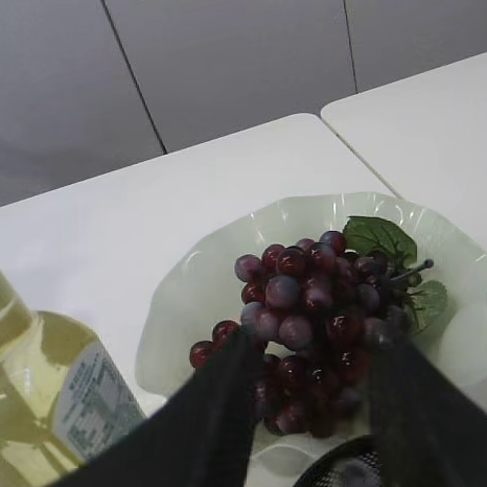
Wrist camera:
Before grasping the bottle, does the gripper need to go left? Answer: yes
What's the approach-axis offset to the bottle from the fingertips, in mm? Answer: 54 millimetres along the approach axis.
